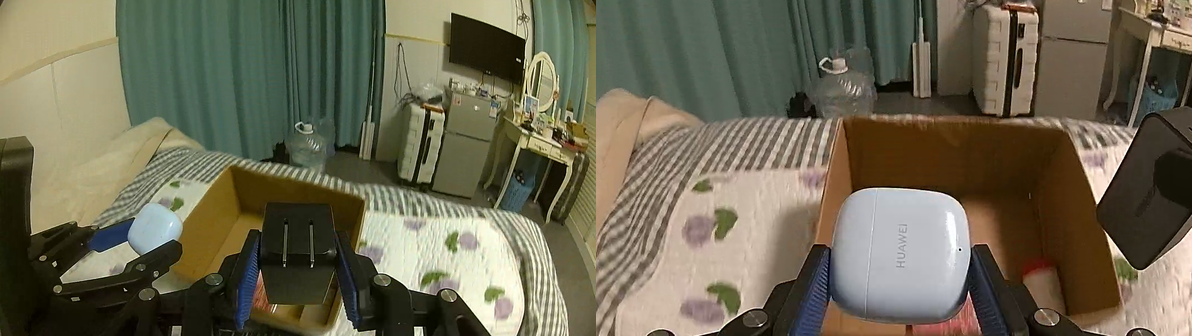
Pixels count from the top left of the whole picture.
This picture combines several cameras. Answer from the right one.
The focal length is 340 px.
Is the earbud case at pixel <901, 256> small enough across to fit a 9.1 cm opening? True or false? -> true
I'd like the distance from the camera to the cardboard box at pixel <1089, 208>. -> 25.9 cm
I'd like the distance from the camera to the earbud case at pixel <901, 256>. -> 10.9 cm
